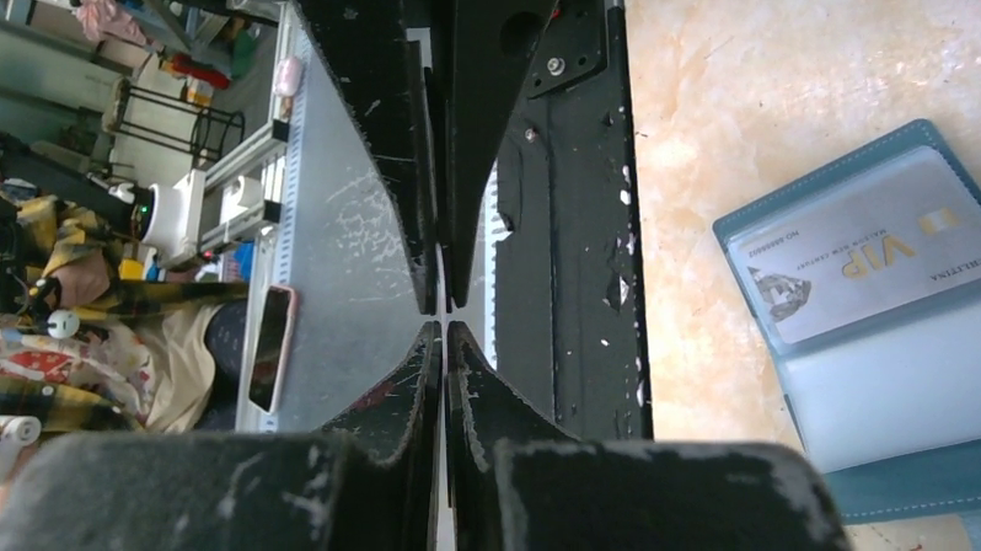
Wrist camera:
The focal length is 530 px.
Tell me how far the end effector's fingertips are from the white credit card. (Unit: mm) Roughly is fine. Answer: 212 mm
